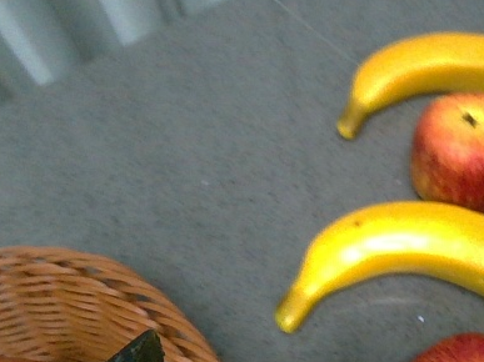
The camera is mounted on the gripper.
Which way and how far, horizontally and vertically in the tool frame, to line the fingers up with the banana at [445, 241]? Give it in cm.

right by 5.9 centimetres and down by 6.5 centimetres

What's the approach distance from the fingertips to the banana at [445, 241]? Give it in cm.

14.6 centimetres

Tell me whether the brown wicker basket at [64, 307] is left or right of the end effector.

left

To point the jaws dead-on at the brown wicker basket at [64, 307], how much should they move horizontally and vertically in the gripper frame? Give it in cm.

left by 13.3 centimetres and down by 8.5 centimetres

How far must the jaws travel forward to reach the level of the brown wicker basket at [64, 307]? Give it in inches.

4.6 inches

